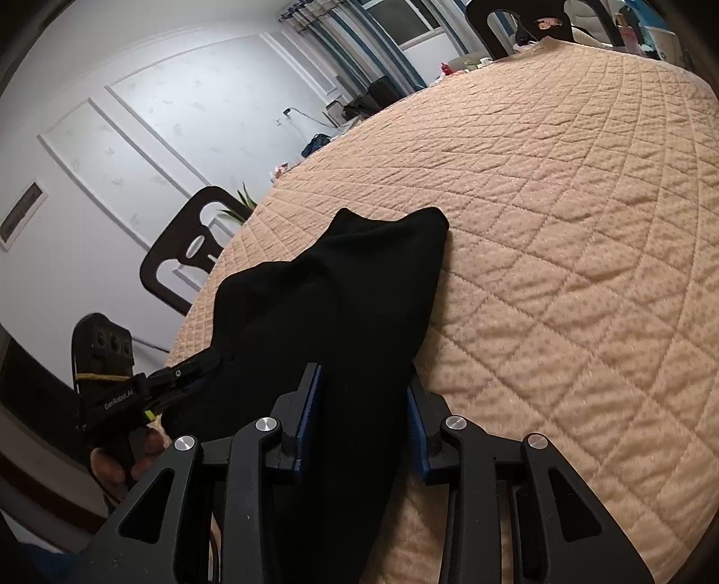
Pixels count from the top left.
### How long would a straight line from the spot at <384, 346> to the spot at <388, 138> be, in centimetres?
36.3 centimetres

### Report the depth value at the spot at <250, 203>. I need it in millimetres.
1750 millimetres

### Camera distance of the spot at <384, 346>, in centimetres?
12.6 centimetres

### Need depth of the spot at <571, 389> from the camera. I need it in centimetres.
7.4 centimetres

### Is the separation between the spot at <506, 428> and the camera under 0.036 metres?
no

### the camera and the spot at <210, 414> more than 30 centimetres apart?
no

